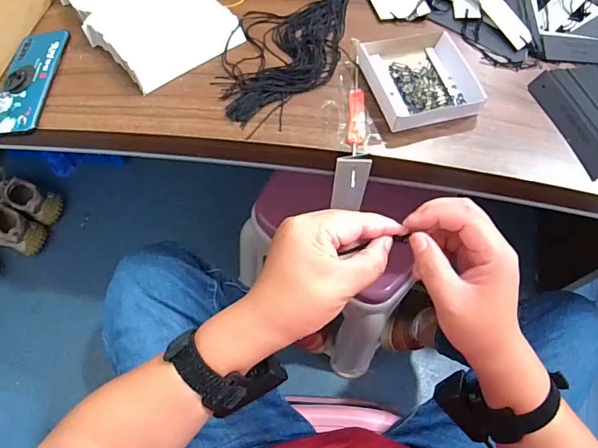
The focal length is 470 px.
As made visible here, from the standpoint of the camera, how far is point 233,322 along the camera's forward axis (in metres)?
0.308

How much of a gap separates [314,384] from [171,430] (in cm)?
80.4

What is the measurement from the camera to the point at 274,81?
18.18 inches

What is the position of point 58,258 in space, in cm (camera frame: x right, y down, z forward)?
(-66.2, 9.4, 116.8)

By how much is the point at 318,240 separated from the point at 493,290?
4.91 inches

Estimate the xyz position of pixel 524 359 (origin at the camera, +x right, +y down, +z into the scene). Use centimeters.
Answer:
(16.9, 9.7, 30.4)

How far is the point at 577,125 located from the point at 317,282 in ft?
1.191

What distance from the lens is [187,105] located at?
45.6 centimetres

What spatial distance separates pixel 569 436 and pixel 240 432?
1.129 ft

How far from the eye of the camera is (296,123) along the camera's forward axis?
1.472ft

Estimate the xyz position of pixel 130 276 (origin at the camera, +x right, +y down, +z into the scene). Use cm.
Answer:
(-20.5, 6.4, 54.0)

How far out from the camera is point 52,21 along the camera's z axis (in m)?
0.519

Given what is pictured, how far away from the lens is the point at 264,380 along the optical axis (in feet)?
1.149

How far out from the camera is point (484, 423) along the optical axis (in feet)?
1.129

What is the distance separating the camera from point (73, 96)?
467mm

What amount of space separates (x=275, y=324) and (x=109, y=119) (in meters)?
0.295

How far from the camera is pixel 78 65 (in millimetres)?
485
